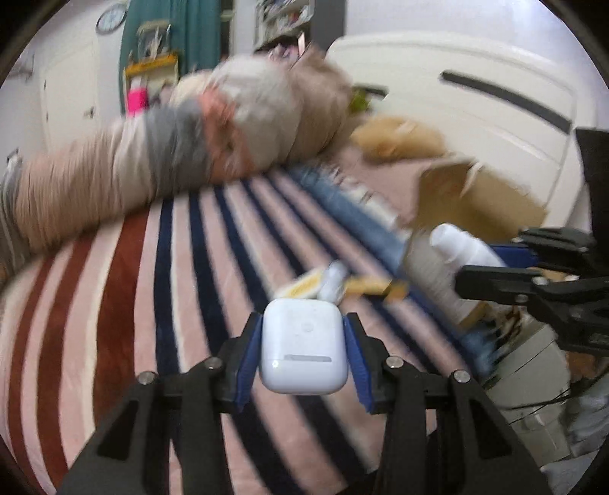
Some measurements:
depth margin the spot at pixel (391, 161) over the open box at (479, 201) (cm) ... 24
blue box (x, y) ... No blue box visible
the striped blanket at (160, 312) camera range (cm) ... 27
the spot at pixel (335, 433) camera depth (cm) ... 18
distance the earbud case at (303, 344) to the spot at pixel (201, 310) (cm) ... 23
